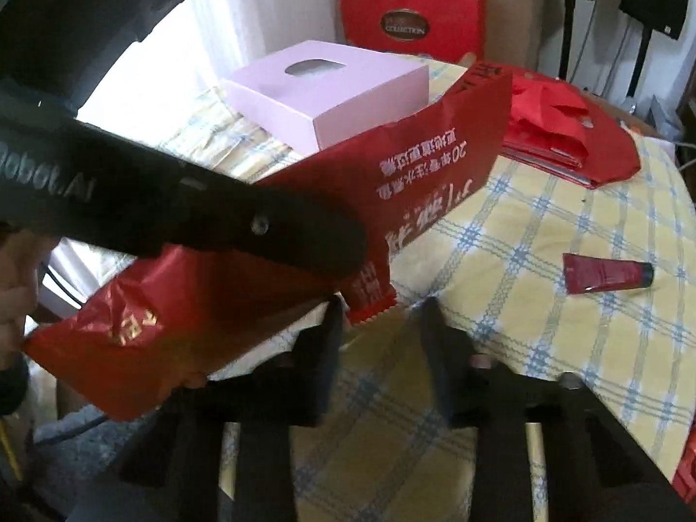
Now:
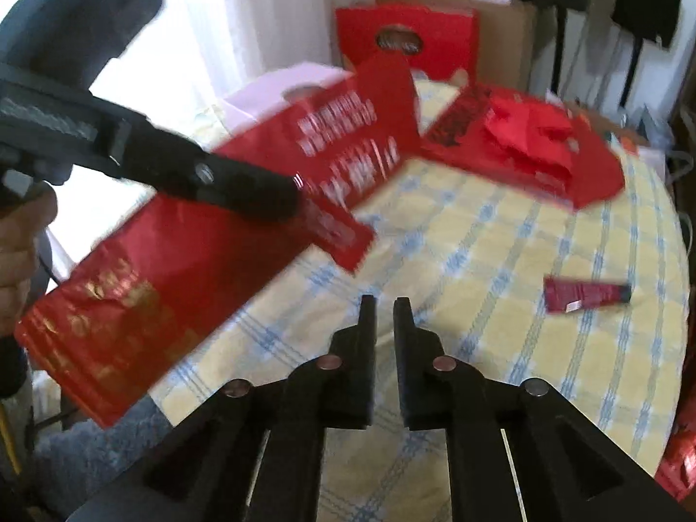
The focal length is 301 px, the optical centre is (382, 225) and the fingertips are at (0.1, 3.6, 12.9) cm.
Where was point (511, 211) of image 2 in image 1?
[526, 186]
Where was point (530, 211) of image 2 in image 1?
[546, 187]
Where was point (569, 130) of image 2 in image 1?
[583, 109]
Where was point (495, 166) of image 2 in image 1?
[508, 139]
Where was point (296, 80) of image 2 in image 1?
[300, 57]
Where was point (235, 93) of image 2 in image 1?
[236, 71]
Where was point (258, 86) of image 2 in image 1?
[261, 65]
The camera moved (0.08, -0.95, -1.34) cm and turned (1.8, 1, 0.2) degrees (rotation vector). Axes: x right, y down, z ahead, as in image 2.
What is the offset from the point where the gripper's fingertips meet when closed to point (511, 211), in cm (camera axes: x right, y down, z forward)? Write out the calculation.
Same point in image 1: (526, 186)
Lens distortion: too large to triangulate
Depth by eye ~ 18.9 cm
Right of the camera ~ 8.7 cm
Down from the camera ~ -0.9 cm
From the fingertips = (right, down, depth) - fingertips = (8.7, -0.9, 18.9) - (0.1, 3.6, 12.9) = (8.6, -4.5, 6.0) cm
Between the fingers? no
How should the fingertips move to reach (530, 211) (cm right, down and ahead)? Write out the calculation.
Same point in image 1: (546, 187)
Lens distortion: too large to triangulate
Depth by eye ~ 18.8 cm
Right of the camera ~ 10.2 cm
Down from the camera ~ -0.9 cm
From the fingertips = (right, down, depth) - fingertips = (10.2, -0.9, 18.8) - (0.1, 3.6, 12.9) = (10.1, -4.5, 5.9) cm
Between the fingers? no
